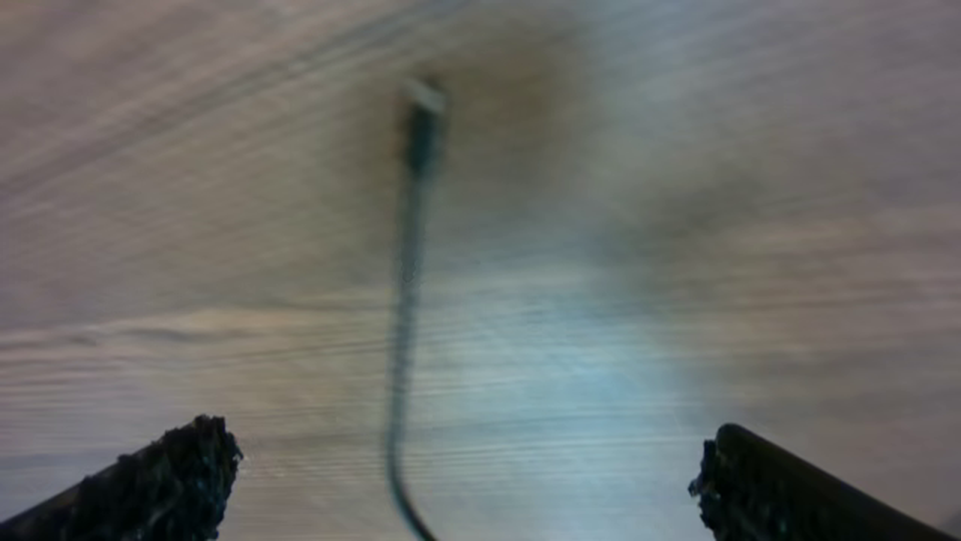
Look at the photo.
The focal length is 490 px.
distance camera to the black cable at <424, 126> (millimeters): 165
